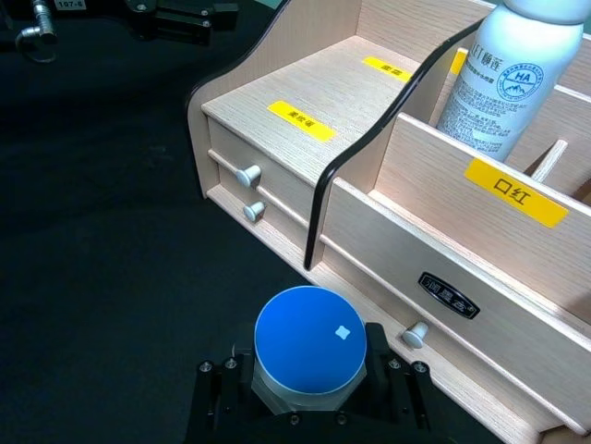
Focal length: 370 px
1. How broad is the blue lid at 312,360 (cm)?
5 centimetres
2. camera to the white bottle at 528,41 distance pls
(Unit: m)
0.16 metres
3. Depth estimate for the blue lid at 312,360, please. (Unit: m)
0.15 metres
